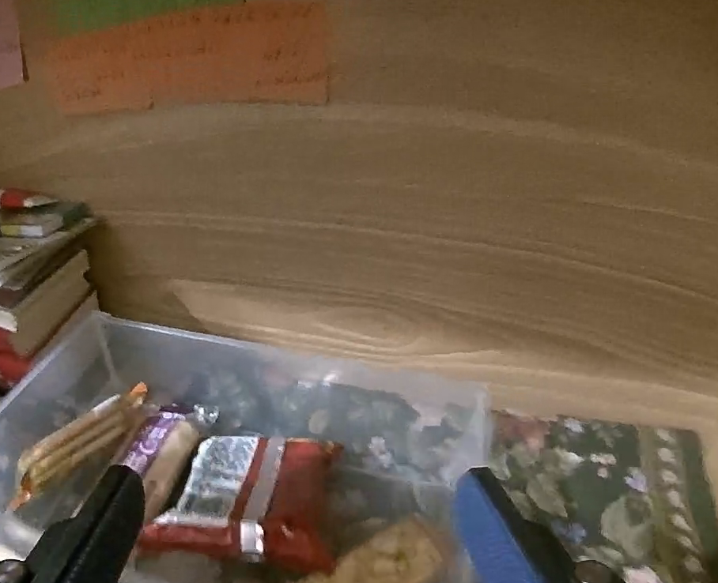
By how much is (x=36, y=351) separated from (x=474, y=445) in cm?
30.7

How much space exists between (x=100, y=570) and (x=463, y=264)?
265mm

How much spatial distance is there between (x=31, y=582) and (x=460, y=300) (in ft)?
0.939

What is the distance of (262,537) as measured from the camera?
19.0cm

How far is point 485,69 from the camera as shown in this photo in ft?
0.784

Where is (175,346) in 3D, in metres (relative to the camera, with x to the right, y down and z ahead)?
(-0.112, 0.032, 0.284)

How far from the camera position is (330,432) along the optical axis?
12.42 inches

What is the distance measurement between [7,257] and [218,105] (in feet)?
0.550

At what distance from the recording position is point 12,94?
0.292m

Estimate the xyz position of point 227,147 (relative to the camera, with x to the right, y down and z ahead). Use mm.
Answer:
(-81, -93, 293)

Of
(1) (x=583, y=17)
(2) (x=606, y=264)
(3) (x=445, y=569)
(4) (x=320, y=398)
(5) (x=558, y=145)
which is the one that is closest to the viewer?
(3) (x=445, y=569)

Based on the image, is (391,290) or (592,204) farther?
(391,290)

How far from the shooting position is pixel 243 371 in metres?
0.289

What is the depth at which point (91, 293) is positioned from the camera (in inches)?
14.22

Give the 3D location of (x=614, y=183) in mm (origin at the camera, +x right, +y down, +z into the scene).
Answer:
(148, -65, 251)

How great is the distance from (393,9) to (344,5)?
0.027 meters

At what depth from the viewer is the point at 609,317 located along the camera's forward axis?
292 millimetres

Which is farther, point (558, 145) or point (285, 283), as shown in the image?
point (285, 283)

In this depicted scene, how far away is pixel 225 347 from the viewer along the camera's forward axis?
0.277m

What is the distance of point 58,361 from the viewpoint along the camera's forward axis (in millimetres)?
252

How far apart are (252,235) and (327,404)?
0.125 m

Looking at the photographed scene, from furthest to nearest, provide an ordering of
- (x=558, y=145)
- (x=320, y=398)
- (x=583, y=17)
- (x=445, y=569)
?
(x=320, y=398) → (x=558, y=145) → (x=583, y=17) → (x=445, y=569)

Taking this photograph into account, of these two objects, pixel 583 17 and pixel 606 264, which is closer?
pixel 583 17
